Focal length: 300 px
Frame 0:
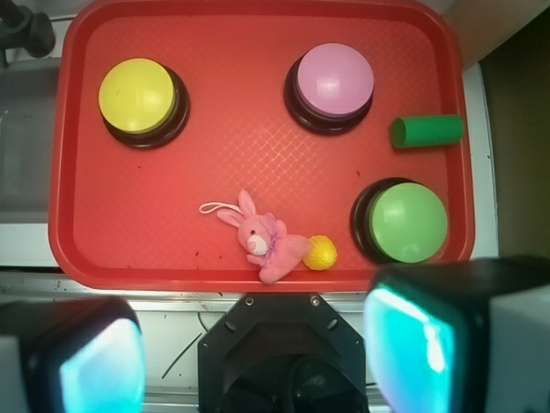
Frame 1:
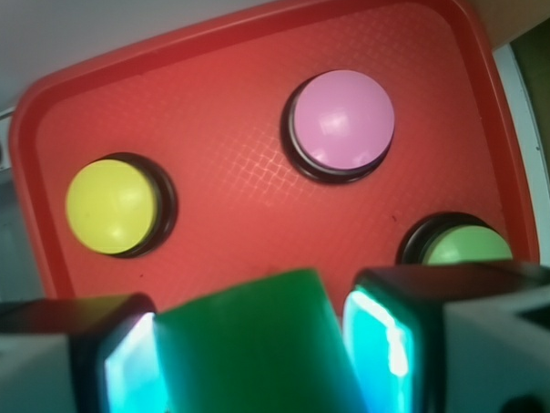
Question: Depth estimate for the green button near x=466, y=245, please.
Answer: Approximately 21.9 centimetres

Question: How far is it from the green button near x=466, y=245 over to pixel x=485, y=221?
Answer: Approximately 5.7 centimetres

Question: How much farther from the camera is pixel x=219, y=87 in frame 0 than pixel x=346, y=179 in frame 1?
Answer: 6.6 centimetres

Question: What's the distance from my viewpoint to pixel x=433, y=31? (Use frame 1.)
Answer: Approximately 25.2 centimetres

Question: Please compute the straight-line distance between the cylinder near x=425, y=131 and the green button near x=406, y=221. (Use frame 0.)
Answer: Approximately 9.0 centimetres

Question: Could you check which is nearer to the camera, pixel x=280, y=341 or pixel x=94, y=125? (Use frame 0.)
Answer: Pixel x=280, y=341

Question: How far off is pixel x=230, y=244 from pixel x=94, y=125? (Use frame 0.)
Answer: Approximately 18.8 centimetres

